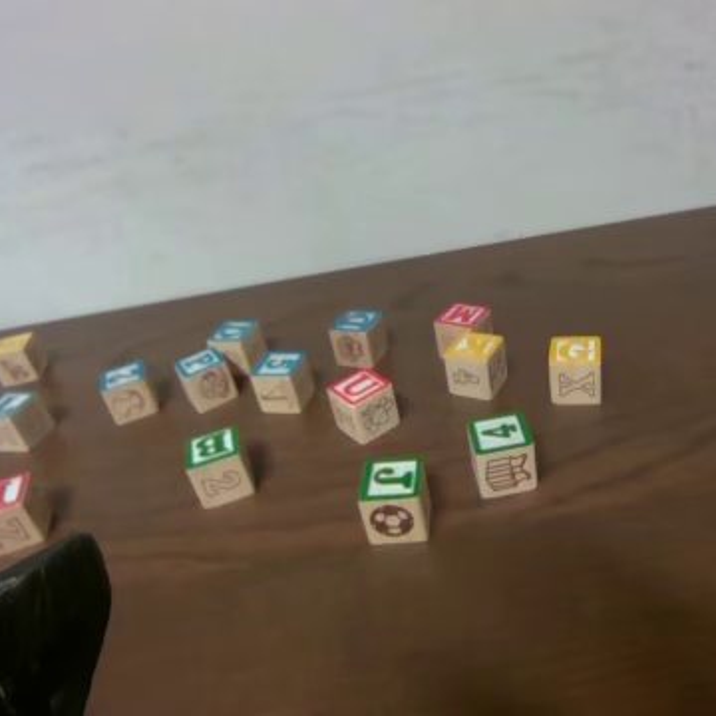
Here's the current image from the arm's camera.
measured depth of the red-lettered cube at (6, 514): 34.4 centimeters
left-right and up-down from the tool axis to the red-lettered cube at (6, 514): 22.5 centimeters left and 14.9 centimeters down
